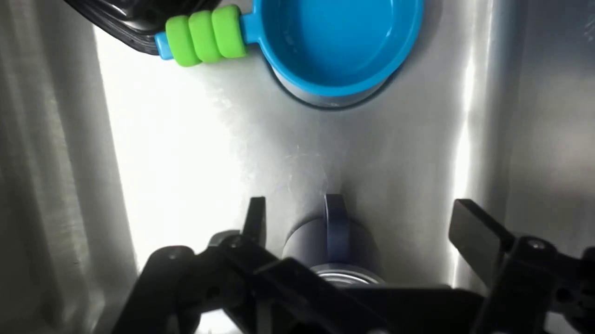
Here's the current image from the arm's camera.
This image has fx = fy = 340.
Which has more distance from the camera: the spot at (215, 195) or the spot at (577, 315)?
The spot at (215, 195).
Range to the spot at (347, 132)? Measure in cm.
Around 29.0 cm.
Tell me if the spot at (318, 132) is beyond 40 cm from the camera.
No.
